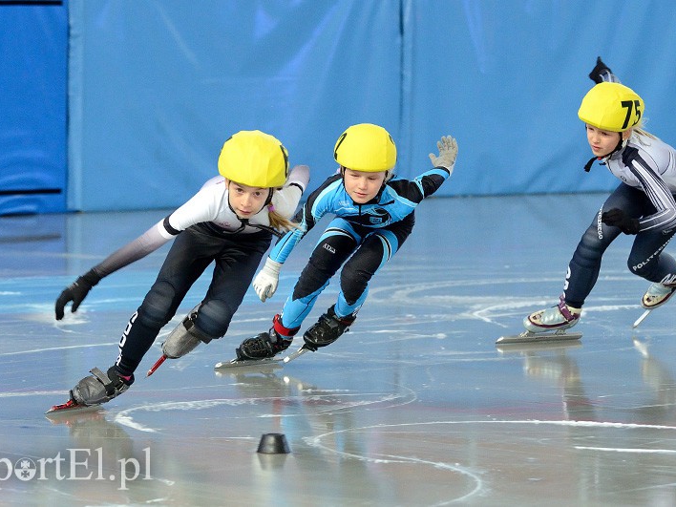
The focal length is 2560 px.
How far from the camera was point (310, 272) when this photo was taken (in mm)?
11946

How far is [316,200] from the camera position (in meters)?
11.6

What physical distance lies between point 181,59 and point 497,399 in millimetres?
15237

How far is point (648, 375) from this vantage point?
36.8ft

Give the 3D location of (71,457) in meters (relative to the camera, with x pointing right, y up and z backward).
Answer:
(-0.86, -0.66, -8.29)

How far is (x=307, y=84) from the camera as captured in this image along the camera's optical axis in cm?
2647

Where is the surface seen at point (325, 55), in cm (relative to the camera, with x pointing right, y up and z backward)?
(-13, 205, -2652)

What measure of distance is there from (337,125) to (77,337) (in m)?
14.2

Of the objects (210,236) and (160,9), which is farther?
(160,9)

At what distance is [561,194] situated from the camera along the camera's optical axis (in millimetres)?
29694

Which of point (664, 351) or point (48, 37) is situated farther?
point (48, 37)

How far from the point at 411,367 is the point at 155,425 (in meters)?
2.52

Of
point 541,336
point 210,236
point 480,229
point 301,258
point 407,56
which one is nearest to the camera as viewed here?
point 210,236

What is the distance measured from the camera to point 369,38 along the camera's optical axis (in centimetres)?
2695

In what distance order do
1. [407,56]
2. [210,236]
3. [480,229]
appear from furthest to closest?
1. [407,56]
2. [480,229]
3. [210,236]

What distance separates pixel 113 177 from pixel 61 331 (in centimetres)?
1193

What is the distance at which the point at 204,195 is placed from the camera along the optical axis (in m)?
10.4

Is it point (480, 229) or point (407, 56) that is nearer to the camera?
point (480, 229)

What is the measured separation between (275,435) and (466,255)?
1104cm

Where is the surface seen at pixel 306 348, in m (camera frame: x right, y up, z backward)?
(-0.14, -0.44, -11.93)

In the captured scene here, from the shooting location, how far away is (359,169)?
36.5ft

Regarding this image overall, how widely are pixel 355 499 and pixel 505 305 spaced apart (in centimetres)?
797

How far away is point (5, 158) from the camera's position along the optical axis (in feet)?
78.2
